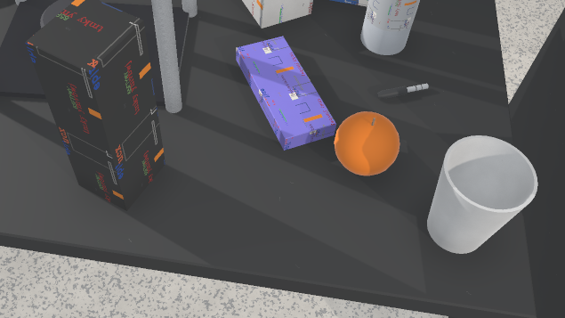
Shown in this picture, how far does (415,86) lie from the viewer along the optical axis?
28.51 inches

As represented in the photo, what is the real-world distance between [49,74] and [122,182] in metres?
0.135

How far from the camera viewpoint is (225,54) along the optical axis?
2.445ft

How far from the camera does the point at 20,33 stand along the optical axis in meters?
0.731

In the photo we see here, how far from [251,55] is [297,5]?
0.113 m

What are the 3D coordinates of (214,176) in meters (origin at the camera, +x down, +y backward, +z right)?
(0.019, -0.636, -0.073)

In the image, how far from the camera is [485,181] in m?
0.596

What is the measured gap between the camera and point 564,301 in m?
0.768

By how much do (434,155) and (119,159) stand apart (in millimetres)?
350

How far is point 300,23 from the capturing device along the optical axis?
0.789 metres

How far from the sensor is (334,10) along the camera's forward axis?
80.9 cm

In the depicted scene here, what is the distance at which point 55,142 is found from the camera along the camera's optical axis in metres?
0.647

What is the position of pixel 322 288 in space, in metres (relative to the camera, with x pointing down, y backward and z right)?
(0.126, -0.580, 0.039)

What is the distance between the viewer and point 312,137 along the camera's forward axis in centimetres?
66.6

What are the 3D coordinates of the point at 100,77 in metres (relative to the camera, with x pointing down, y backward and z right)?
(-0.064, -0.456, -0.141)

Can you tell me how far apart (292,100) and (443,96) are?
19.3 centimetres
